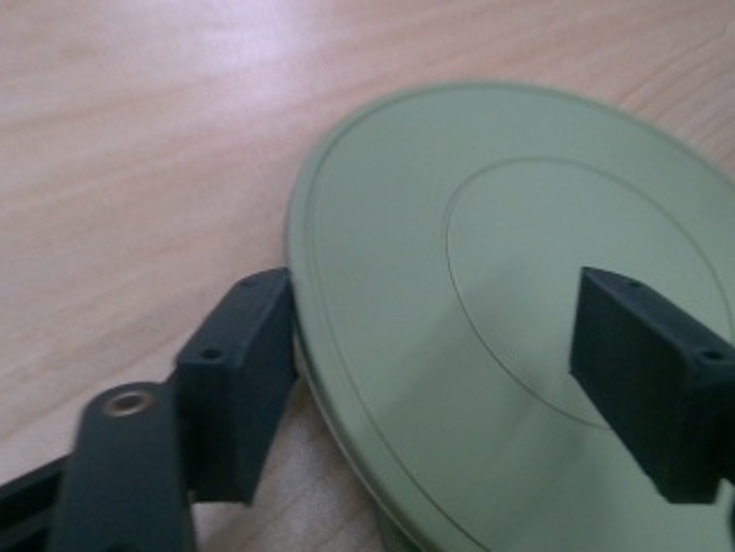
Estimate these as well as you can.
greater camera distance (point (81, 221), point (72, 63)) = Point (72, 63).
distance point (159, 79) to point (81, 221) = 59 mm.
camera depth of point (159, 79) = 161 mm.
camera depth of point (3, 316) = 114 mm.
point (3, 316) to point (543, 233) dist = 130 mm.
